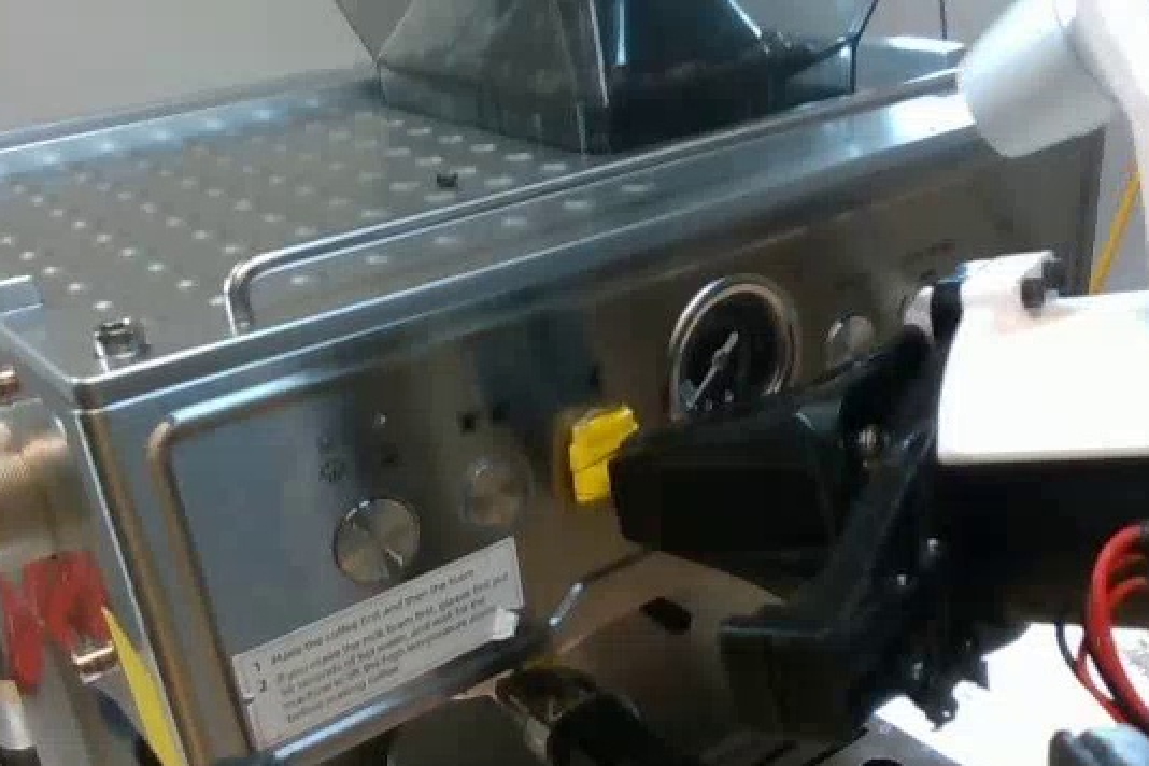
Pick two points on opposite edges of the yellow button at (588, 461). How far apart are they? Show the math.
Real span ≈ 2.4 cm
Edges: (572, 498), (614, 406)
Span in the image = √((614 - 572)² + (498 - 406)²) = 101 px
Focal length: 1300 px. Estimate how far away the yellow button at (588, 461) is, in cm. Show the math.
Depth = focal length × real span / span in the image = 1300 × 2.4 / 101 = 30.9 cm
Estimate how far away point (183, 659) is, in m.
0.260
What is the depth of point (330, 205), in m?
0.324
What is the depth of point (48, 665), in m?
0.391
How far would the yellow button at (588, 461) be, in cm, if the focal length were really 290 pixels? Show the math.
Depth = focal length × real span / span in the image = 290 × 2.4 / 101 = 6.9 cm
